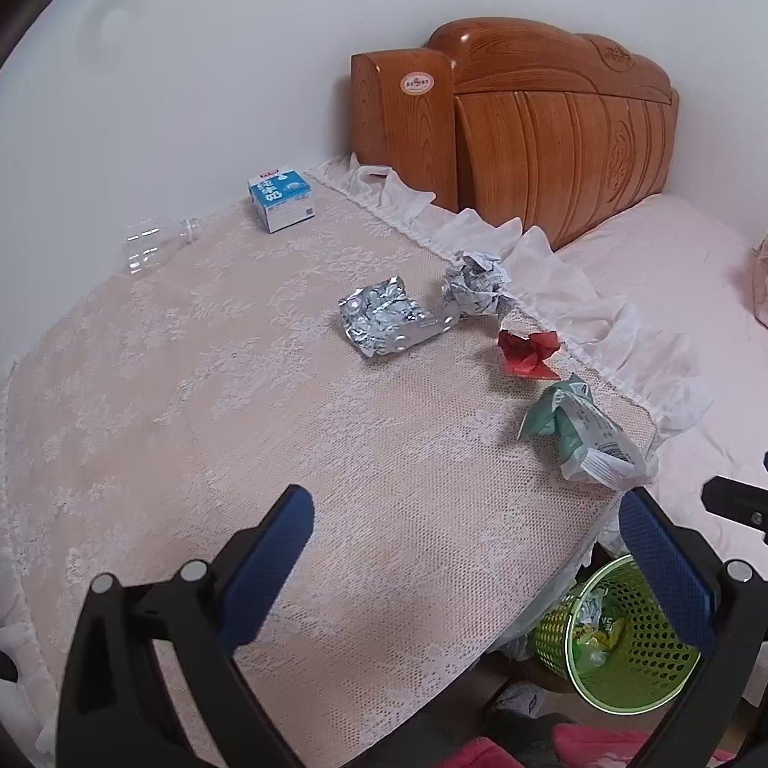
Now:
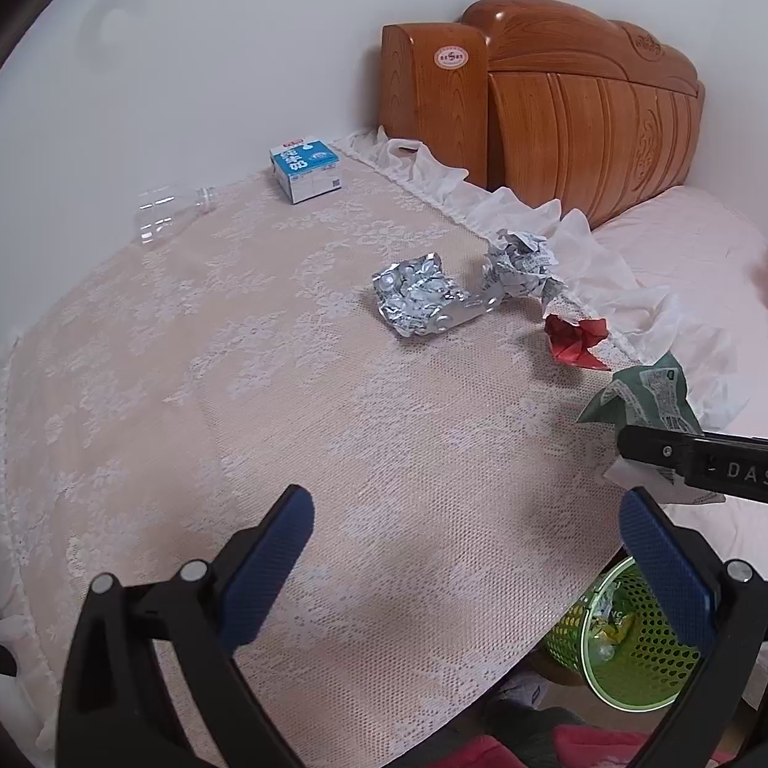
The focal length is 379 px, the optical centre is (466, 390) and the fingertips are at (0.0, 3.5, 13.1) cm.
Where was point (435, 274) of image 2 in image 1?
[399, 297]
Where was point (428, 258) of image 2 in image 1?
[391, 282]
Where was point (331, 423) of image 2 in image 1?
[302, 438]
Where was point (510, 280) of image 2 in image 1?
[465, 299]
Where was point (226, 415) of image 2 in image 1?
[209, 432]
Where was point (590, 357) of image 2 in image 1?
[545, 368]
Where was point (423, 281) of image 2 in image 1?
[388, 303]
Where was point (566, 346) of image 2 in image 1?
[521, 359]
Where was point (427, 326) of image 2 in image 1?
[386, 346]
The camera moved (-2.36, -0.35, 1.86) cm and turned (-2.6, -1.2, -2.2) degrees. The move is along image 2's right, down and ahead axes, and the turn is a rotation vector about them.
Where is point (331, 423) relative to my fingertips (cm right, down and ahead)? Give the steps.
In image 1: (302, 438)
Lens distortion: too large to triangulate
Depth by eye ≈ 23.1 cm
Right of the camera ≈ -8.7 cm
Down from the camera ≈ 2.1 cm
Offset = (right, down, depth) − fingertips = (-8.7, 2.1, 23.1) − (0.0, 3.5, 13.1) = (-8.7, -1.4, 10.0) cm
If I closed now, would that point be between the fingertips? no
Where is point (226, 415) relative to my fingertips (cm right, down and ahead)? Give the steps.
In image 1: (209, 432)
Lens distortion: too large to triangulate
Depth by eye ≈ 22.4 cm
Right of the camera ≈ -16.7 cm
Down from the camera ≈ 1.7 cm
Offset = (right, down, depth) − fingertips = (-16.7, 1.7, 22.4) − (0.0, 3.5, 13.1) = (-16.7, -1.8, 9.3) cm
If I closed now, would that point be between the fingertips? no
